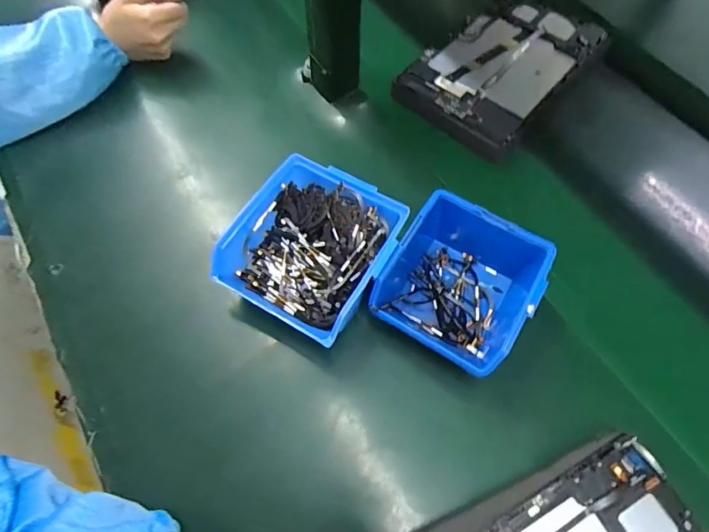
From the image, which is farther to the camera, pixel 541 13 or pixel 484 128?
pixel 541 13

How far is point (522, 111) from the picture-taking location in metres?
0.497

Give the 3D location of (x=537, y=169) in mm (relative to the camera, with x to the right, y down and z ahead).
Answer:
(198, -105, 479)

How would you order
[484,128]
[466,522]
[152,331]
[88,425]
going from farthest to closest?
[484,128] > [152,331] > [88,425] > [466,522]

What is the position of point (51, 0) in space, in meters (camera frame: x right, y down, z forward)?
(-0.499, -0.437, 0.726)

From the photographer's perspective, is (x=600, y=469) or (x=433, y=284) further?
(x=433, y=284)

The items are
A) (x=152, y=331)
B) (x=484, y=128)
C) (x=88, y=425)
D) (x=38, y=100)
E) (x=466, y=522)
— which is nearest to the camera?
(x=466, y=522)

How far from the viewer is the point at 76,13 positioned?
54.1 cm

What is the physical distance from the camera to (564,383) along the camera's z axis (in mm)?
390

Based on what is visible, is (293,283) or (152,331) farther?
(152,331)

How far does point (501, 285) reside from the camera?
41.7 cm

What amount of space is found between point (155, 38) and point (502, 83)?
42.2 centimetres

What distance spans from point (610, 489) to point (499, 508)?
0.271ft

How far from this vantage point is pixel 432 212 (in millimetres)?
399

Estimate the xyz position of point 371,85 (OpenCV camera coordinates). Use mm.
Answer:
(21, -214, 523)

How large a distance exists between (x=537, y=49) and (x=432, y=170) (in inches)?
8.83

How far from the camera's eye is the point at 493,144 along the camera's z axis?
0.487 metres

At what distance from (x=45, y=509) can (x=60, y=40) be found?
54.5 centimetres

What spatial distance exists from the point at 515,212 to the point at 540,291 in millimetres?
140

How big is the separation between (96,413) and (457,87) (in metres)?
0.498

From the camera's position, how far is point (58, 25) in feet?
1.752

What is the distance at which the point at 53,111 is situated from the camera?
552 mm

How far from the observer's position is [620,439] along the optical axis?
1.107 ft
